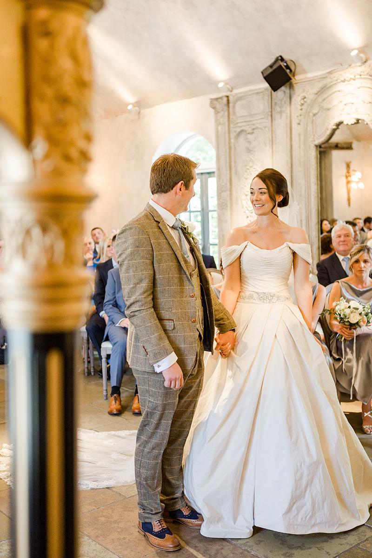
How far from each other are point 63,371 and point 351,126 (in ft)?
24.5

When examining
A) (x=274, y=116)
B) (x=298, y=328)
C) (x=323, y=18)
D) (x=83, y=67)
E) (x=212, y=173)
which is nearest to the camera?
(x=83, y=67)

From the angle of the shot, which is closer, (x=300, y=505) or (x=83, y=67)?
(x=83, y=67)

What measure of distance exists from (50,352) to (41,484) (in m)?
0.16

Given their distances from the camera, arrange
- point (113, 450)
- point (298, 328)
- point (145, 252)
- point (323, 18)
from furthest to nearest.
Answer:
point (323, 18), point (113, 450), point (298, 328), point (145, 252)

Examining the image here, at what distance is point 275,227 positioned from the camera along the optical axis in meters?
3.12

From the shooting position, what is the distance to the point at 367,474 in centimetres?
296

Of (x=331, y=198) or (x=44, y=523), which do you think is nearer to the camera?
(x=44, y=523)

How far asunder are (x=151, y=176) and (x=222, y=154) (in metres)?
6.13

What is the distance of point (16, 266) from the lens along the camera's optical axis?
607mm

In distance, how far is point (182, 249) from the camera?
258 cm

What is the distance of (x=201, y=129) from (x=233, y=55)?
5.04 feet

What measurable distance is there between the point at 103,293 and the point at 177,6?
4.17 metres

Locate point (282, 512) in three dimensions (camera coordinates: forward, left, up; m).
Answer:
(2.47, -0.46, -1.10)

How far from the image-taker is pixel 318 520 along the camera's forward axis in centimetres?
253

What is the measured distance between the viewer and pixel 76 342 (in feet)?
2.15

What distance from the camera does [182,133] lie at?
9.45m

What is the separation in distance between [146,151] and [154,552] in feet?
27.2

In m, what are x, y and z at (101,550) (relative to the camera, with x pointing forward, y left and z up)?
(2.51, 0.41, -1.31)

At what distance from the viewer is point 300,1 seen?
6.35m

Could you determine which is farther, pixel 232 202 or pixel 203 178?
pixel 203 178

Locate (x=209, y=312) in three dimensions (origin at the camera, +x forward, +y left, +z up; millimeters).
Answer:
(2664, -117, -172)

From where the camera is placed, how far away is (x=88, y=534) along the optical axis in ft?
8.79
